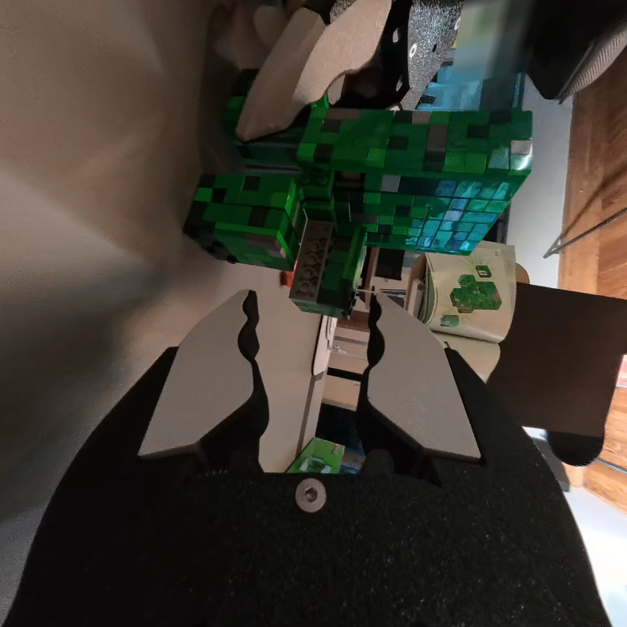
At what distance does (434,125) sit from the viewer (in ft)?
0.386

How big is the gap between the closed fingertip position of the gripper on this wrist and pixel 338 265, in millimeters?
21

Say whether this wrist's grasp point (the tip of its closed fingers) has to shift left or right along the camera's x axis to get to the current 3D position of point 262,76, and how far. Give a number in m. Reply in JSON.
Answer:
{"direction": "left", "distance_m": 0.023}

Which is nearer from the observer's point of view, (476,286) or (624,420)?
(476,286)

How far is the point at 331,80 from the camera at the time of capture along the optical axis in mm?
127

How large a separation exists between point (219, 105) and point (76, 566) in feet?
0.582

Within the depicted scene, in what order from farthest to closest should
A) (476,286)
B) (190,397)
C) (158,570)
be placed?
(476,286) → (190,397) → (158,570)

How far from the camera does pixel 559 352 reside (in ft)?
1.717

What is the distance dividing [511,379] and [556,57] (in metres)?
0.551

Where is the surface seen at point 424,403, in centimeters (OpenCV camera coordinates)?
(3.0, 2.5, 7.1)

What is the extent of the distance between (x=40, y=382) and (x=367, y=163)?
14.4 cm

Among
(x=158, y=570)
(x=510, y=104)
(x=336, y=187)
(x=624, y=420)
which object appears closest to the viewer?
(x=158, y=570)

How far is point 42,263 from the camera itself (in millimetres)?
77

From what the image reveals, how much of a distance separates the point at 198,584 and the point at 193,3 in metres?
0.189

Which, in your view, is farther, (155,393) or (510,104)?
(510,104)

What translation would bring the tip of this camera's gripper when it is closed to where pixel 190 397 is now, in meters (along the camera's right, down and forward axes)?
(-0.034, 0.033, -0.071)

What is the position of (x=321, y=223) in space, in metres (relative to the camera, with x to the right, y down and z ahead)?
(0.005, -0.051, 0.150)

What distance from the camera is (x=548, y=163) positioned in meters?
3.786

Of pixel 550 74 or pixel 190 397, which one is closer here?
pixel 190 397

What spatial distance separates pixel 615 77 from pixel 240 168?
6.308 m

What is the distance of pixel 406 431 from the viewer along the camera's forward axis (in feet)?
0.211

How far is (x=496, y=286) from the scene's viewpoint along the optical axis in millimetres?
483

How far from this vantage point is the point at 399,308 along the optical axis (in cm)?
11.2

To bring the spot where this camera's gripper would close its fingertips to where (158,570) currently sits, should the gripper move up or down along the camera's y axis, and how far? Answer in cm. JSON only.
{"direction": "down", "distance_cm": 4.9}

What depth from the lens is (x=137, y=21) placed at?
0.091 m

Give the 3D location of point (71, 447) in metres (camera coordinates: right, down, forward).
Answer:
(-0.086, 0.048, 0.094)

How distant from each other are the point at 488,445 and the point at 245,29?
0.728 feet
